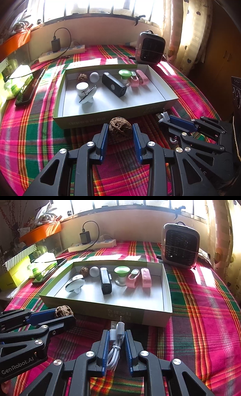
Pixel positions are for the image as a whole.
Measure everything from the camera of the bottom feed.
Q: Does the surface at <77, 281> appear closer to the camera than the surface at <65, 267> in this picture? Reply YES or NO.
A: YES
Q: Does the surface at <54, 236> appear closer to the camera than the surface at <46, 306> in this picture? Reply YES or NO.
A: NO
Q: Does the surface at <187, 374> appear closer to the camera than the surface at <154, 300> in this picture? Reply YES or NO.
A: YES
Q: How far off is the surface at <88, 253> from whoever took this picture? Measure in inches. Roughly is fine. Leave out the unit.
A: 17
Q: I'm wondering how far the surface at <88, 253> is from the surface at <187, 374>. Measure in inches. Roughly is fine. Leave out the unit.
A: 20
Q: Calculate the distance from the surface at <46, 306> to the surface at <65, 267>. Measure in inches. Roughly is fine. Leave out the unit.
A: 8
